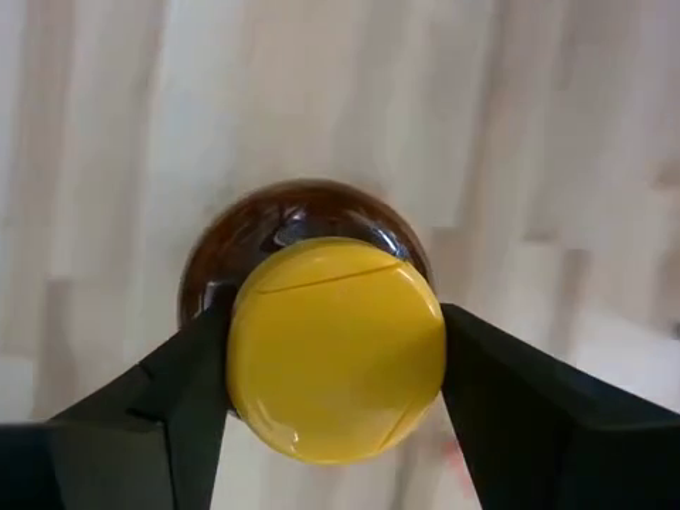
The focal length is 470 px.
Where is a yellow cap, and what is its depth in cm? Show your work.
Location: (337, 354)
Opposite edges: (335, 238), (335, 462)
Apparent size = 462 - 238 = 224 px
Real size ≈ 4.5 cm
Distance = focal length × real size / apparent size = 470 × 4.5 / 224 = 9.4 cm
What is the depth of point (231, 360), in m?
0.090
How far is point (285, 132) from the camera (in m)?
0.250
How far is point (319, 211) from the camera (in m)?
0.126
